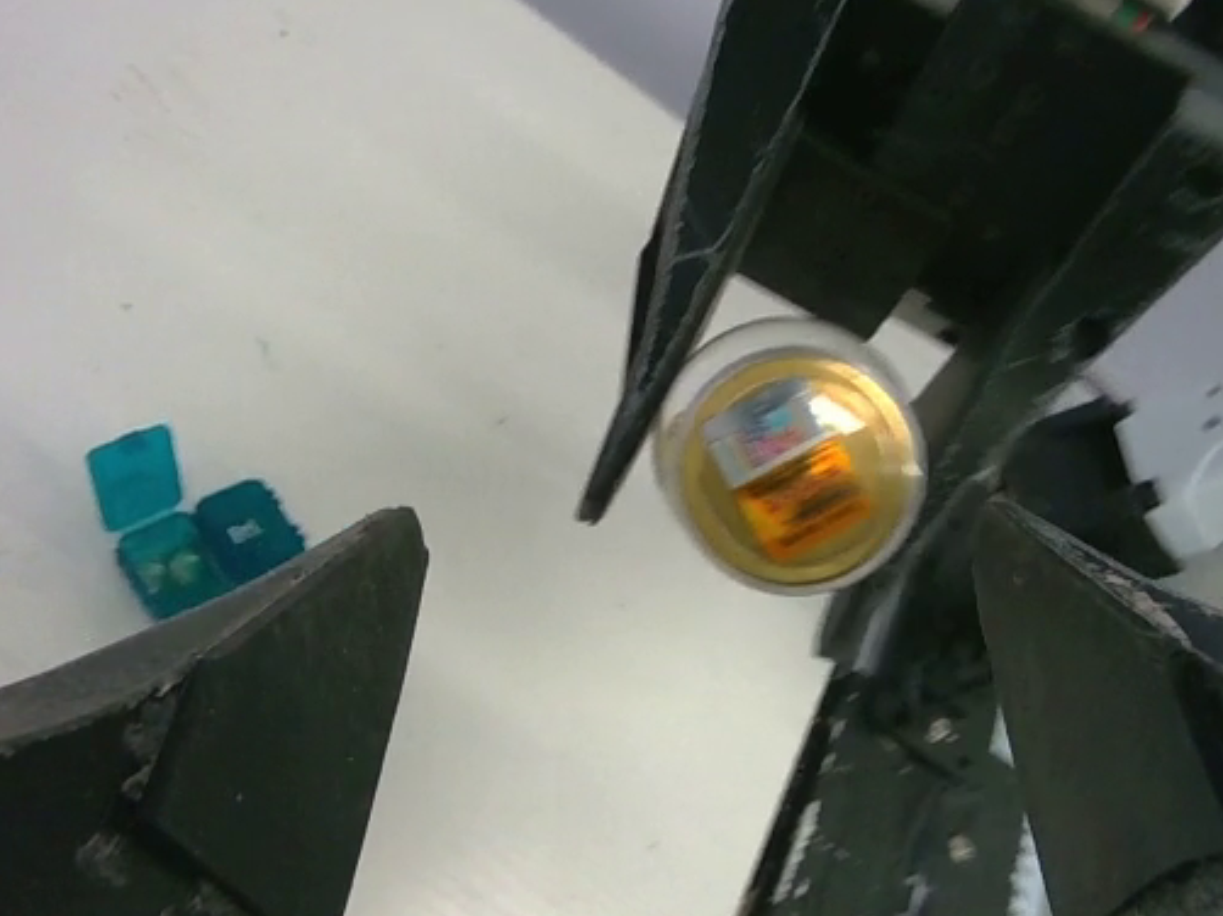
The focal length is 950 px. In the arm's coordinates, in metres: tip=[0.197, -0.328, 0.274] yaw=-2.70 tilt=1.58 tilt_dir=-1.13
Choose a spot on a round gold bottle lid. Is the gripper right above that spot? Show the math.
Round gold bottle lid: at (788, 439)
Going straight down, the gripper lands at: (693, 522)
Error right in the picture ~ 0.009 m
Error up in the picture ~ 0.009 m
Picture right, in the arm's axes = (cos(yaw), sin(yaw)) = (cos(-2.70), sin(-2.70)) = (-0.904, -0.427)
Picture up, in the arm's axes = (-sin(yaw), cos(yaw)) = (0.427, -0.904)
Move = error right * picture right + error up * picture up = 0.009 * (-0.904, -0.427) + 0.009 * (0.427, -0.904) = (-0.004, -0.012) m
Target = tip + move = (0.197, -0.328) + (-0.004, -0.012) = (0.193, -0.340) m
Distance to move = sqrt((-0.004)**2 + (-0.012)**2) = 0.013 m
Lined up (within 0.02 m)? 0.013 < 0.02, so yes
